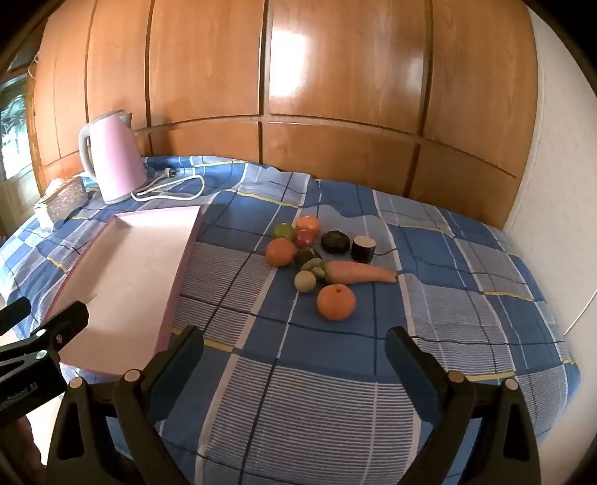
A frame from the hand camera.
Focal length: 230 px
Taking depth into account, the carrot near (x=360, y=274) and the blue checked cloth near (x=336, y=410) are 16.5 centimetres apart.
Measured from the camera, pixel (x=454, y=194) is 49.1 centimetres away.
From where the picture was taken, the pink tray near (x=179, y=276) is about 24.9 centimetres away.
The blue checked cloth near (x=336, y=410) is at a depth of 15.8 centimetres.
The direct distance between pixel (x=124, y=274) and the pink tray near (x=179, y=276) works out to 10.1 centimetres.
